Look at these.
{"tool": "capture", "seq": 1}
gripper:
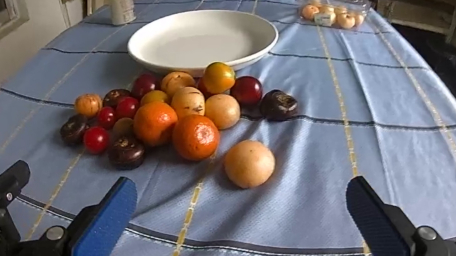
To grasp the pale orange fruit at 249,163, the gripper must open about 5 cm.
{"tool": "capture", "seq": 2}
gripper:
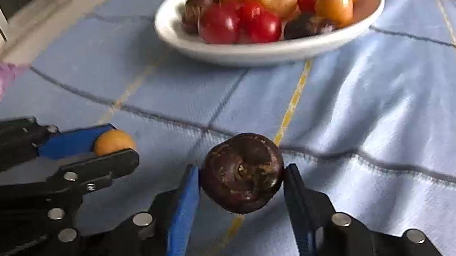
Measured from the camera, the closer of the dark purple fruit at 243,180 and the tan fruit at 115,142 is the dark purple fruit.
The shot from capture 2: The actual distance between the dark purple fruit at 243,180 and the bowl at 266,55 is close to 10 cm.
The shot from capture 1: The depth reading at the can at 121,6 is 54 cm.
